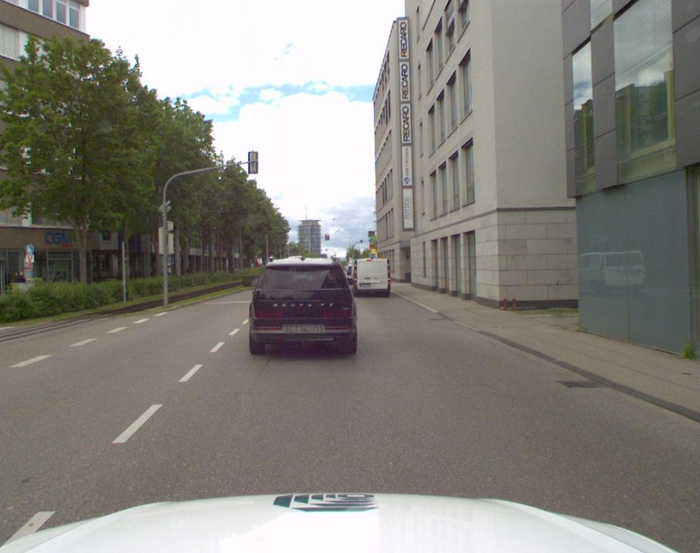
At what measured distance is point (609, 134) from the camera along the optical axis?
40.6 feet

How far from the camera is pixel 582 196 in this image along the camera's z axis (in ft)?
46.0

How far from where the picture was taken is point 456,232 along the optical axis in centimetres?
2722

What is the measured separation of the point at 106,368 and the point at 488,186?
15.5 m

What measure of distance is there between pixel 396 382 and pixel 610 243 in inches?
265

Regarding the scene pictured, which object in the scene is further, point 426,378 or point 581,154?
point 581,154

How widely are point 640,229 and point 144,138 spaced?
104ft

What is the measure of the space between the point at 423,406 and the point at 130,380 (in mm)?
4368

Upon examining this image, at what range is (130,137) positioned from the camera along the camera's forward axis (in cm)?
3324

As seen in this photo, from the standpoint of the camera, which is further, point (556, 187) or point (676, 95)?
point (556, 187)

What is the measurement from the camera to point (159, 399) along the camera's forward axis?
718 cm

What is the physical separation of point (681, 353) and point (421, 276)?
27964 millimetres

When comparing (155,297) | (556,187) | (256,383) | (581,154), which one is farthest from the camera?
(155,297)

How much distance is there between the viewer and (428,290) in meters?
35.0

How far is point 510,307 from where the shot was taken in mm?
20323

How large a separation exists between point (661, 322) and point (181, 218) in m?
38.9

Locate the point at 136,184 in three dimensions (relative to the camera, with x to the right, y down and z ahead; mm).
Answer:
(-11975, -5071, 33450)

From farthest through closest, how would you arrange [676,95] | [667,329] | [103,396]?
[667,329] → [676,95] → [103,396]

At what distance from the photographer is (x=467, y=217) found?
25.1 metres

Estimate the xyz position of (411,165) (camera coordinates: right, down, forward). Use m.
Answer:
(3.75, -7.01, 39.46)

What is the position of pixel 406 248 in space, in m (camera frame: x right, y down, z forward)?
(4.32, -2.27, 49.27)

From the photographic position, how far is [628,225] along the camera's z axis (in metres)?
12.0

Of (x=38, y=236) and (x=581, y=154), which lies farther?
(x=38, y=236)
